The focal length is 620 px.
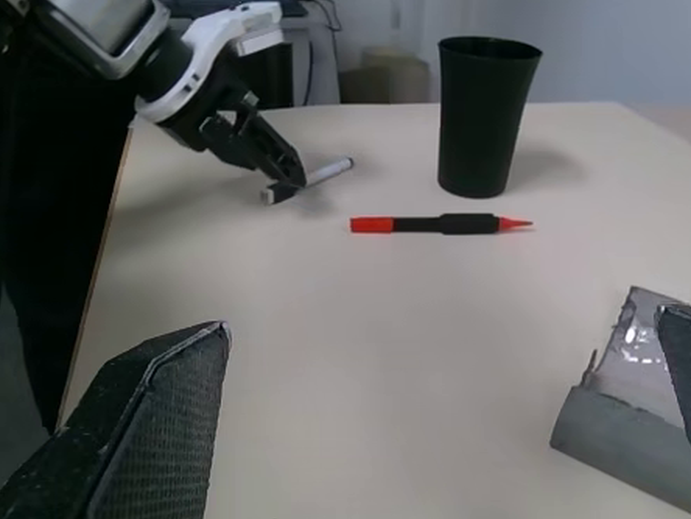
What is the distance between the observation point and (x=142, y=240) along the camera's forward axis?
45.4 cm

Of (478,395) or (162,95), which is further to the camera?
(162,95)

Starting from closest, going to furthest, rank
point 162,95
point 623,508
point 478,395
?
point 623,508 → point 478,395 → point 162,95

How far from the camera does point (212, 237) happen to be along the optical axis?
0.460 meters

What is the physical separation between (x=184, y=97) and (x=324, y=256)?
0.142 metres

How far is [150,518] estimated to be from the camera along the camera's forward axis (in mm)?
67

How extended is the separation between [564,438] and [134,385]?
9.88 inches

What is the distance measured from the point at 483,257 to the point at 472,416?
0.166 metres

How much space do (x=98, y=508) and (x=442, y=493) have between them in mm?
232

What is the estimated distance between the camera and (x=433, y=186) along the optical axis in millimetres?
551

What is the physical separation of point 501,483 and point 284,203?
0.309m

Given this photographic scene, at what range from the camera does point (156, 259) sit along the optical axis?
0.433 meters

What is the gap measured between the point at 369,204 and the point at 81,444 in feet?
1.507

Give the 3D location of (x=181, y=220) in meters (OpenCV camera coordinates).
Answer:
(-0.125, -0.029, 0.480)

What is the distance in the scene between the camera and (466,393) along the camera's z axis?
321 millimetres

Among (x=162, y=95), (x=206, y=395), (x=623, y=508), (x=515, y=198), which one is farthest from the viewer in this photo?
(x=515, y=198)

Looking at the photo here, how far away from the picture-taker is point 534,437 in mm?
294

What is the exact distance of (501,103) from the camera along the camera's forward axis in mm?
477

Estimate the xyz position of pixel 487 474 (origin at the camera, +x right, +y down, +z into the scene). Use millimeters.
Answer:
(66, 100, 274)

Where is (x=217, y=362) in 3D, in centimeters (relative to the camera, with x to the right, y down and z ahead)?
(-2.0, 1.6, 9.5)

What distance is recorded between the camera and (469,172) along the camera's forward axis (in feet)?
1.676

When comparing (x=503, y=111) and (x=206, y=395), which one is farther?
(x=503, y=111)

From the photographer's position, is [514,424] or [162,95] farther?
[162,95]
